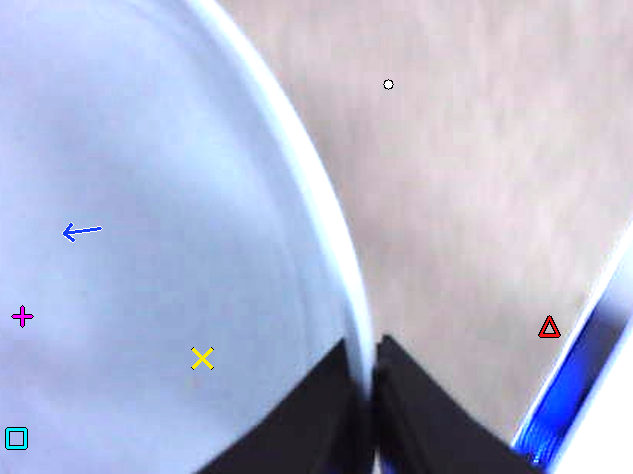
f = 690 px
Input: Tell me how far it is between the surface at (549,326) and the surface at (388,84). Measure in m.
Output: About 0.197 m.
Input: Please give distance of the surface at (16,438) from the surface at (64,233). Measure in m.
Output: About 0.063 m.
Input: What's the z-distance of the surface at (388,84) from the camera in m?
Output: About 0.481 m.
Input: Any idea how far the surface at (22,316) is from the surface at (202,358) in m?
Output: About 0.061 m.
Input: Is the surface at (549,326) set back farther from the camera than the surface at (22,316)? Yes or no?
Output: Yes.
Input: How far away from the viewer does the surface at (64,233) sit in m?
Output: About 0.184 m.
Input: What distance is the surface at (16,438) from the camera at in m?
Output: About 0.203 m.
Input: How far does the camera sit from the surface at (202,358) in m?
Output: About 0.170 m.
